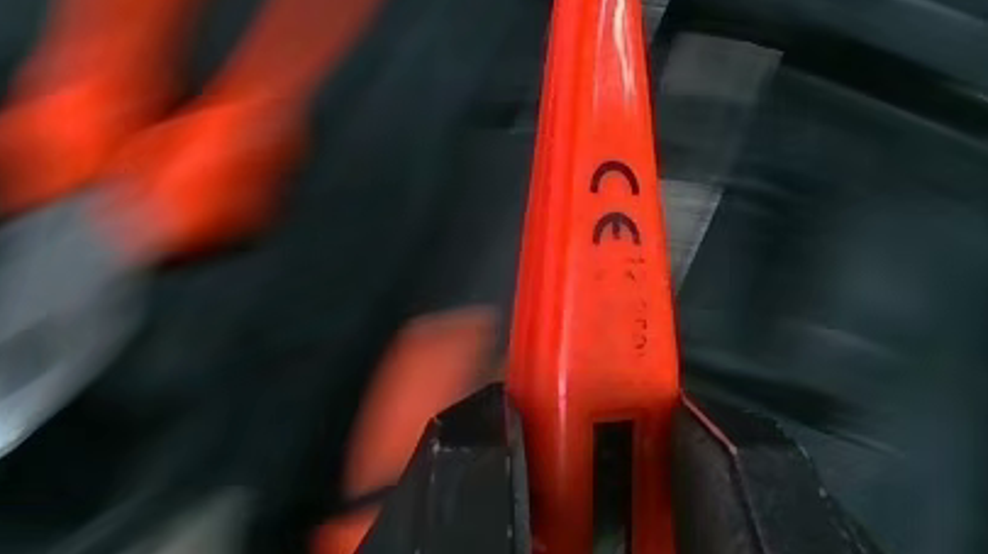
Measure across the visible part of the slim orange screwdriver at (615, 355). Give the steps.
True span: about 1.6 cm
Opposite edges: (511, 355), (676, 355)
Apparent span = 676 - 511 = 165 px
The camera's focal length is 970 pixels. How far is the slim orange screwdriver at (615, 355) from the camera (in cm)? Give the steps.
Distance = focal length * true span / apparent span = 970 * 1.6 / 165 = 9.4 cm
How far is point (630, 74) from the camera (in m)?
0.095
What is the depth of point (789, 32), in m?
0.187
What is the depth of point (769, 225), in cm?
17.2
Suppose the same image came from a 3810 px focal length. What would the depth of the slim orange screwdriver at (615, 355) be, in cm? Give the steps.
Distance = focal length * true span / apparent span = 3810 * 1.6 / 165 = 36.9 cm
